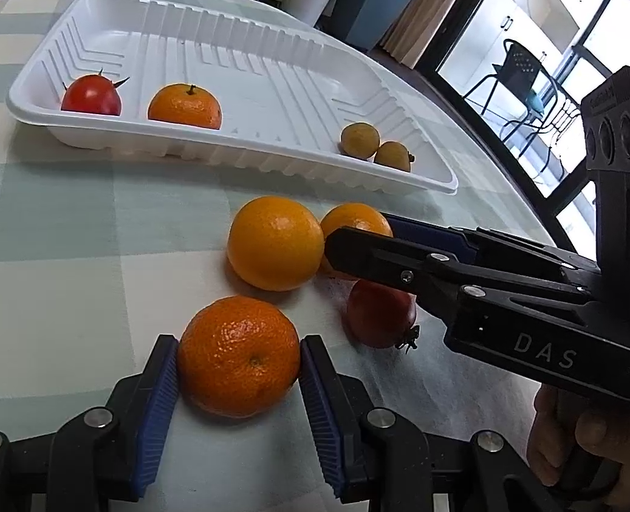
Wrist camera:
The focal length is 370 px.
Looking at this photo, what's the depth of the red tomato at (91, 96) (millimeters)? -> Estimated at 148 millimeters.
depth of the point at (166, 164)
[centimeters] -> Its depth is about 18.0 centimeters.
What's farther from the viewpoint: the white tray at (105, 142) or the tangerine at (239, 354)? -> The more distant is the white tray.
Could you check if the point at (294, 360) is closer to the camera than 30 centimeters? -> Yes
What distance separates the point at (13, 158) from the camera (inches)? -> Maybe 5.3 inches.
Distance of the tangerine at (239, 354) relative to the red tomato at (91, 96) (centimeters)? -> Estimated: 14.4 centimeters.
